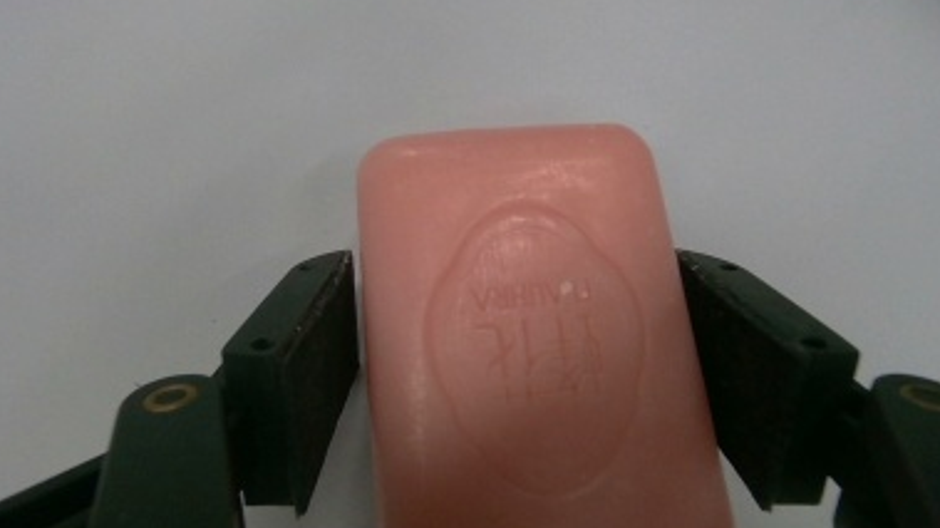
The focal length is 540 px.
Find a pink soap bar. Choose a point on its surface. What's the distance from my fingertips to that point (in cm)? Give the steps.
Where the fingertips would meet: pixel (502, 293), depth ≈ 11.4 cm
Pink soap bar: pixel (546, 440), depth ≈ 7.4 cm
Forward = object depth - fingertip depth = 7.4 - 11.4 = -4.0 cm
Right of the fingertips ≈ 0.3 cm
Down from the fingertips ≈ 1.8 cm
Total distance = √(forward² + right² + down²) = √((-4.0)² + 0.3² + 1.8²) = 4.4 cm
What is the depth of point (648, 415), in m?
0.076
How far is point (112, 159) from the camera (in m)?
0.118
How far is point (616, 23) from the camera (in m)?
0.130
